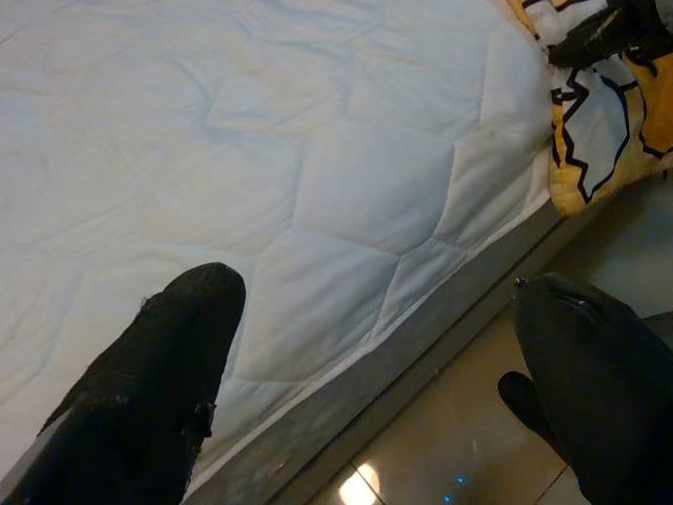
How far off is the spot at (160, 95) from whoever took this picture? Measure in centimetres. 38.3 cm
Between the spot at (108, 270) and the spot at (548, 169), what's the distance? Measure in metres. 0.379 m
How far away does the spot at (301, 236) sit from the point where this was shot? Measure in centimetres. 31.6 cm
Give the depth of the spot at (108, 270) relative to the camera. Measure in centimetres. 30.9 cm
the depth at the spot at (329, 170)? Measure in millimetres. 331 mm
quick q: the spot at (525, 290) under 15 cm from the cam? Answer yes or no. yes
